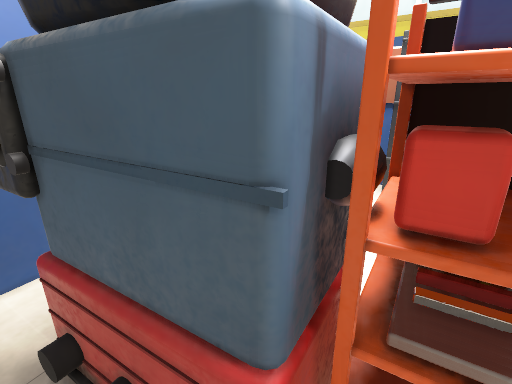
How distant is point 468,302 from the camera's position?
717mm

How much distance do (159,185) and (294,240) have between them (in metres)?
0.329

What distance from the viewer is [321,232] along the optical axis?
743mm

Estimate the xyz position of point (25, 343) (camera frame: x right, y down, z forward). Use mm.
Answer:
(-1129, 742, 1400)

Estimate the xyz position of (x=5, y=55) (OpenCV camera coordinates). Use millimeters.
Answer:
(-774, -421, 882)

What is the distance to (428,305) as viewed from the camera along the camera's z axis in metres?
0.738

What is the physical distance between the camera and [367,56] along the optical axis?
1.666 ft

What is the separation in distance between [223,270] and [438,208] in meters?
0.459

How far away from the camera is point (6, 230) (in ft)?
5.618

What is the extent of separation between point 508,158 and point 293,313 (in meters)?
0.514

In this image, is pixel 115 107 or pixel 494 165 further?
pixel 115 107

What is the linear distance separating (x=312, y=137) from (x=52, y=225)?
1008 mm

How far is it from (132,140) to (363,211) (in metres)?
0.537

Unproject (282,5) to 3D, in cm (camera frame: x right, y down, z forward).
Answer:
(4.0, -27.9, 42.7)

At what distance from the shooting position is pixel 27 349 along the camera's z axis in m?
1.367

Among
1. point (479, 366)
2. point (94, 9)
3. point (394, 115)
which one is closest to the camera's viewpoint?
point (479, 366)

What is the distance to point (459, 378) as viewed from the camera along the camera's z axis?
63.1 cm

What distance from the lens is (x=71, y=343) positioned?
1.107m

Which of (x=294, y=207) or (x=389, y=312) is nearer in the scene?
(x=294, y=207)

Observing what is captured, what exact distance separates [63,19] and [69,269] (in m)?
0.813

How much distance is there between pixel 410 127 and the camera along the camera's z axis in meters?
1.050

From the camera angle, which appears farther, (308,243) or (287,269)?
(308,243)

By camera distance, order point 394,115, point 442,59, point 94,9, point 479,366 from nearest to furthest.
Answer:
point 442,59 < point 479,366 < point 94,9 < point 394,115
